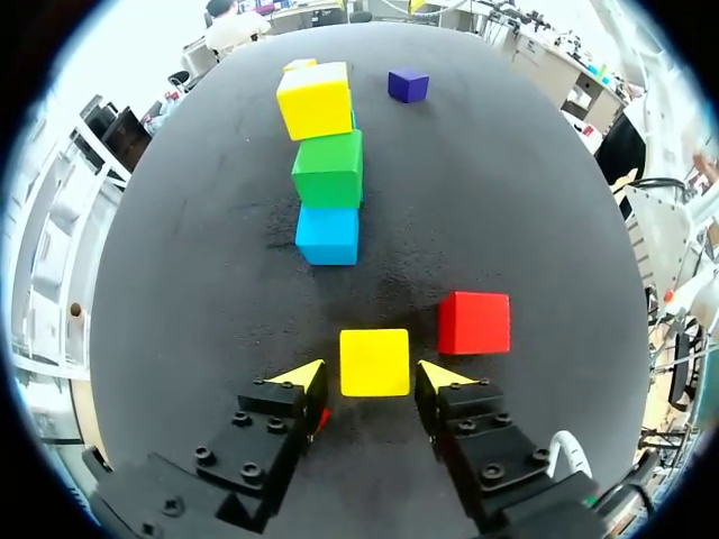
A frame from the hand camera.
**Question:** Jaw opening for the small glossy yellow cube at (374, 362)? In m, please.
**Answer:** It's about 0.031 m across.

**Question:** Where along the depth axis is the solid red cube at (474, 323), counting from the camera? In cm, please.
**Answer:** Roughly 10.7 cm from the viewpoint.

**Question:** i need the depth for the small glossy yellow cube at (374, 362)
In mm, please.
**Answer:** Close to 98 mm.

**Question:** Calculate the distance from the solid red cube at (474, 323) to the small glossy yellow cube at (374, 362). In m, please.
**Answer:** I'd say 0.052 m.

